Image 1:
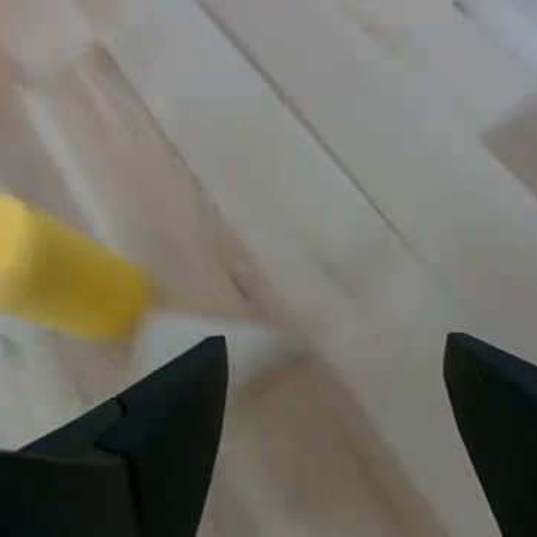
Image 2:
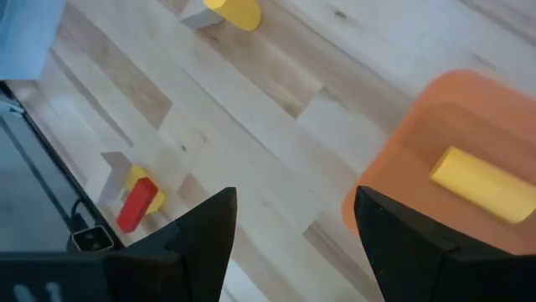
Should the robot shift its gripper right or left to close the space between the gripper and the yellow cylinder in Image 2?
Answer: Right.
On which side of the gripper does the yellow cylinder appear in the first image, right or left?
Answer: Left.
